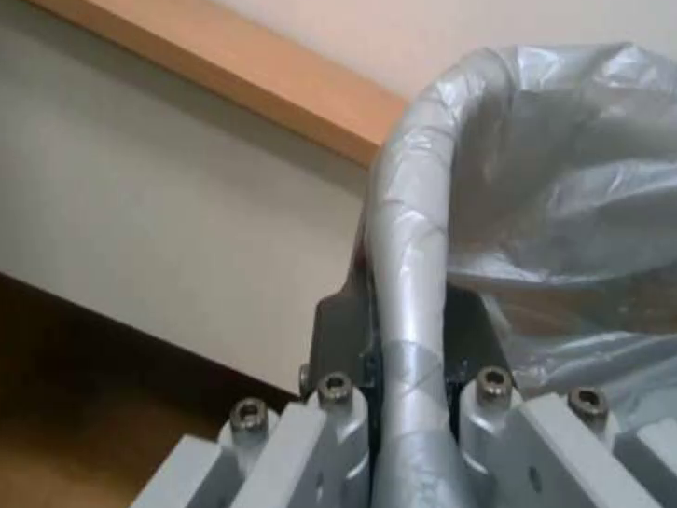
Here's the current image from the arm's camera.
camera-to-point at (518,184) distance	16.9 centimetres
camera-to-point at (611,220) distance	16.6 centimetres
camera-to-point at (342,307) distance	12.8 centimetres
